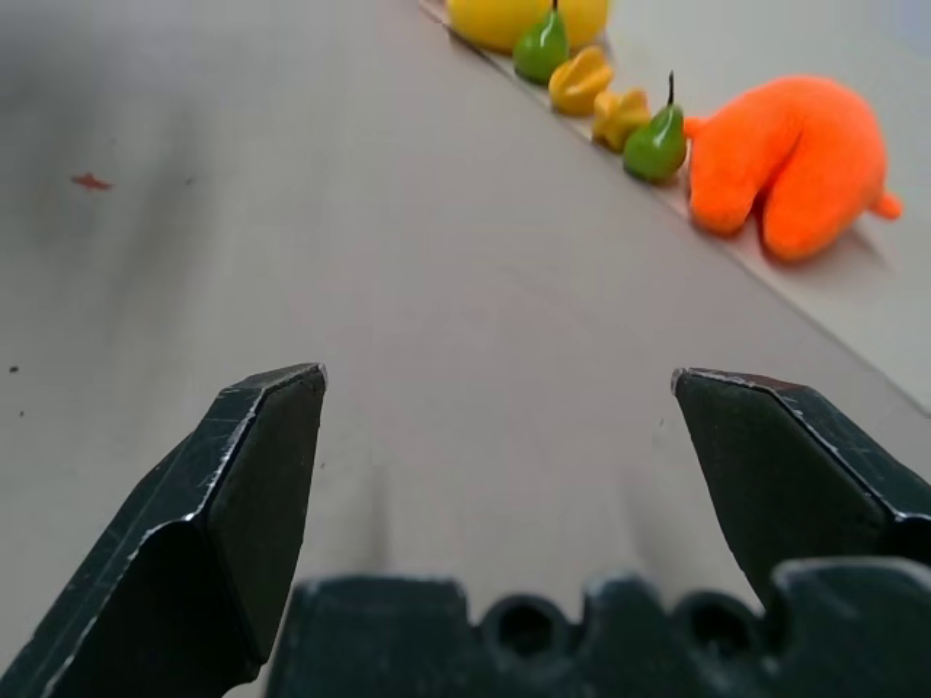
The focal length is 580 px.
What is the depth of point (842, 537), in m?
0.064
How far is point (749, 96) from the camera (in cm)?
28.2
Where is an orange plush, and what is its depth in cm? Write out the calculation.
Pixel: (786, 160)
Edges: (691, 214), (879, 128)
Apparent span = sqrt((879 - 691)^2 + (214 - 128)^2) = 207 px
Physical span: about 9.4 cm
Distance from the camera = focal length * physical span / apparent span = 580 * 9.4 / 207 = 26.3 cm
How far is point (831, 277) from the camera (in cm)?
26.7
